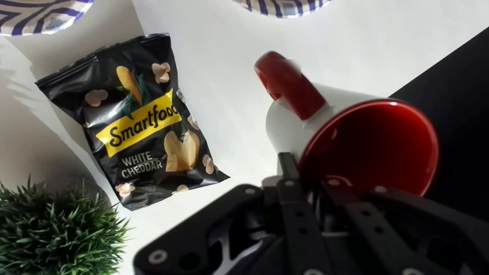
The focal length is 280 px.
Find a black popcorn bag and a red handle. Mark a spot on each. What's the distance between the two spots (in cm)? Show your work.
Black popcorn bag: at (114, 90), depth ~ 25.8 cm
Red handle: at (285, 83), depth ~ 17.1 cm
Difference across the image ~ 14.6 cm
Depth difference = 25.8 - 17.1 = 8.7 cm
Total distance = sqrt(difference across the image**2 + depth difference**2) = sqrt(14.6**2 + 8.7**2) = 17.0 cm
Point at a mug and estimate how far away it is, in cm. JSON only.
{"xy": [359, 138], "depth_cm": 20.9}
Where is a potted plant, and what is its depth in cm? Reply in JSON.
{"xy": [63, 231], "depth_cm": 22.4}
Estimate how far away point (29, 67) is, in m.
0.255
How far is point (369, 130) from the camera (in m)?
0.199
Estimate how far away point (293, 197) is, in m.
0.114
